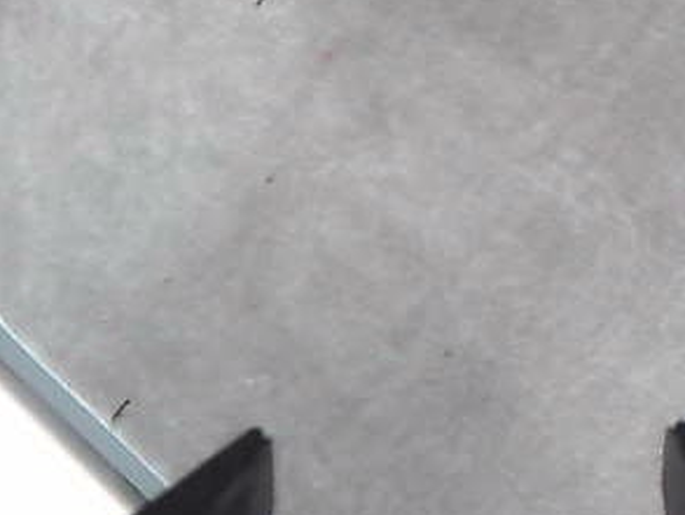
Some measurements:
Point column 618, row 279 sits 11.8 inches from the camera.
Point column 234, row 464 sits 4.5 inches from the camera.
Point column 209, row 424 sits 13.7 inches from the camera.
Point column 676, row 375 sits 11.2 inches from the camera.
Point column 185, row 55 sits 16.1 inches from the camera.
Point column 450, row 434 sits 12.2 inches from the camera.
